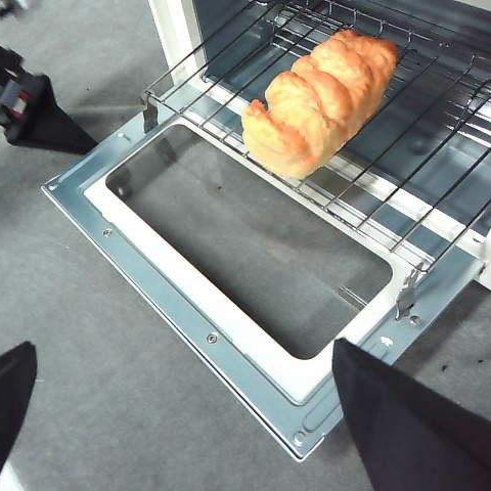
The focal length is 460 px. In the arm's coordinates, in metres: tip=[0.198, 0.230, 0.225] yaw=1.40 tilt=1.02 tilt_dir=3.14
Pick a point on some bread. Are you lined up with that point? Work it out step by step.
Bread: pixel (321, 94)
Going straight down, the gripper lands at: (266, 482)
Offset right in the image ≈ 0.063 m
Offset up in the image ≈ 0.181 m
Image right, in the arm's axes = (cos(yaw), sin(yaw)) = (cos(1.40), sin(1.40)) = (0.170, 0.985)
Image up, in the arm's axes = (-sin(yaw), cos(yaw)) = (-0.985, 0.170)
Move = offset right · image right + offset up · image up = 0.063 · (0.170, 0.985) + 0.181 · (-0.985, 0.170) = (-0.168, 0.093) m
Goal = tip + move = (0.198, 0.230) + (-0.168, 0.093) = (0.030, 0.323) m
Distance to move = √((-0.168)² + 0.093²) = 0.192 m
Lined up (within 0.02 m)? 0.192 ≥ 0.02, so no
